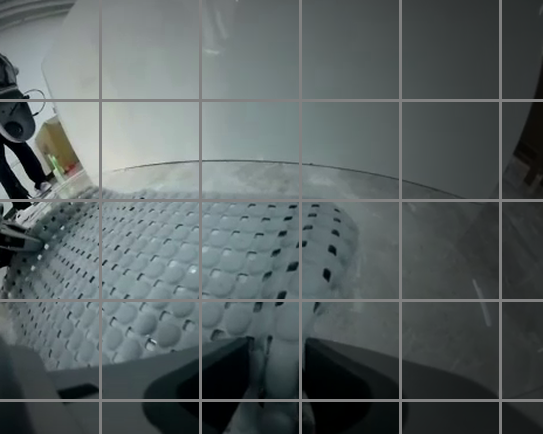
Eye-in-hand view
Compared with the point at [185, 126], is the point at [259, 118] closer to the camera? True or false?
True.
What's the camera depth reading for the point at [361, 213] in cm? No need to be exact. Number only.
22
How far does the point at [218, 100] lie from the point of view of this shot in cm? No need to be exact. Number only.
32
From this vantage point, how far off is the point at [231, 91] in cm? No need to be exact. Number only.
31
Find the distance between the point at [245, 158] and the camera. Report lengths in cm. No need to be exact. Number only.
38
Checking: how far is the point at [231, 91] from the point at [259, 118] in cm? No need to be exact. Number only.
7
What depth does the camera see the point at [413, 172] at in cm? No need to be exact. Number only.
28
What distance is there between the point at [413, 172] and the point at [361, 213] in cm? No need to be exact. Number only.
18
